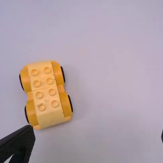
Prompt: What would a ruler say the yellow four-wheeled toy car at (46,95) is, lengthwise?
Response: It comes to about 8.9 centimetres.

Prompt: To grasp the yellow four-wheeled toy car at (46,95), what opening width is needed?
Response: Something like 5.1 centimetres.

